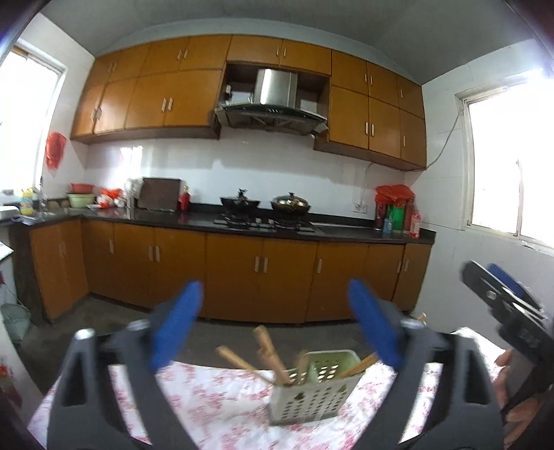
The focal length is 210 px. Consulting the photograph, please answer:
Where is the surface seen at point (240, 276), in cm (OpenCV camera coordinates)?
(-23.3, 33.5, 137.1)

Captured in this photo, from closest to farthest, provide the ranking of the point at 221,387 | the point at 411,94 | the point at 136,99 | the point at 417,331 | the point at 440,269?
the point at 417,331 < the point at 221,387 < the point at 136,99 < the point at 440,269 < the point at 411,94

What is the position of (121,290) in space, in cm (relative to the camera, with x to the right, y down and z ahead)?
(-120.7, 50.8, 128.2)

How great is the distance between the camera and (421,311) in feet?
5.036

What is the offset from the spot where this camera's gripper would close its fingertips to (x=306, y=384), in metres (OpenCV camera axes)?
(0.040, 0.171, 0.088)

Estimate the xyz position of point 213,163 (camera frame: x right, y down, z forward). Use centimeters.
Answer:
(-55.3, -54.9, 177.3)

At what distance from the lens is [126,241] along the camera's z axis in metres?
1.233

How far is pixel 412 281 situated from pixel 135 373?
6.634 feet

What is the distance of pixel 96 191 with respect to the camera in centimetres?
157.2

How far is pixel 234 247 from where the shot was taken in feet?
4.383

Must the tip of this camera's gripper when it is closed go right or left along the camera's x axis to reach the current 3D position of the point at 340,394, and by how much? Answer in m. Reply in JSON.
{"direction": "right", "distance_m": 0.099}

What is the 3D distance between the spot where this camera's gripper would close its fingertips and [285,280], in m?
1.328

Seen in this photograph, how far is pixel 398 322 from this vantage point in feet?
0.265

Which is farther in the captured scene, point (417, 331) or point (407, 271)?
point (407, 271)

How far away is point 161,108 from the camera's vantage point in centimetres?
130.4

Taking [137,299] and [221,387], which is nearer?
[221,387]

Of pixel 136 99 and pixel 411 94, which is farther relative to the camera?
pixel 411 94

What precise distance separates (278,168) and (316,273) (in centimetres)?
97.0

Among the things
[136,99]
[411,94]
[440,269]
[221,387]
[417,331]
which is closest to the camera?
[417,331]

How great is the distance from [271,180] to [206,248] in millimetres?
868

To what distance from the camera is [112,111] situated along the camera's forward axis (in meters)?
1.232

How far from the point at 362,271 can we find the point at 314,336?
0.599 m

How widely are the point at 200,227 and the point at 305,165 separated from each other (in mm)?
1094

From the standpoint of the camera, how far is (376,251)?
1.467m

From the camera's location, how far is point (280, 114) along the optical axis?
4.523 feet

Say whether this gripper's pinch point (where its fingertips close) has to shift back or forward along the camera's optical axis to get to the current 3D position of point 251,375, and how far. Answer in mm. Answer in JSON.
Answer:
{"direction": "forward", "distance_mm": 231}

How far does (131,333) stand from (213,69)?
183.6cm
